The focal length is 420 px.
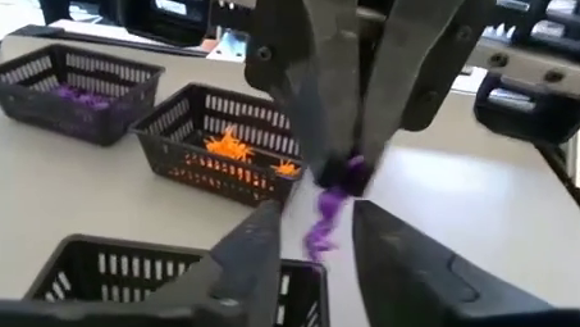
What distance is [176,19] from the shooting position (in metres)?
0.158

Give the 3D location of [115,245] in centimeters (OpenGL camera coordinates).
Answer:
(-10.2, -4.8, -23.7)

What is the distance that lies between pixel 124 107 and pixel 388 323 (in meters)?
0.381

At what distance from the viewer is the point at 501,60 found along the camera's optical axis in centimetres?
14.9

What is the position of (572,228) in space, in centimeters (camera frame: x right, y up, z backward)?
(25.7, -5.9, -39.3)

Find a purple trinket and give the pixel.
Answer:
(332, 201)

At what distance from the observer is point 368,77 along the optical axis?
113 mm

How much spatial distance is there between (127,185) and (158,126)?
6.1cm

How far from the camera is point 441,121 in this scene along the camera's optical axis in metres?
0.536

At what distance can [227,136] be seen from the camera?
40.4 cm

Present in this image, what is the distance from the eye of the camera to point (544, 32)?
150 millimetres

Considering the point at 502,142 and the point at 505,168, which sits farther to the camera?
the point at 502,142

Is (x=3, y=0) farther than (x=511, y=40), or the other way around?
(x=3, y=0)

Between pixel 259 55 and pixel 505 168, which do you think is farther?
pixel 505 168

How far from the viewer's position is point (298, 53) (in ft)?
0.441

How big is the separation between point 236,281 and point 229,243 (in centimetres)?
1.5

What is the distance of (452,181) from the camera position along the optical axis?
0.432 metres

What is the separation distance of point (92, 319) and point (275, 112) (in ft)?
1.228
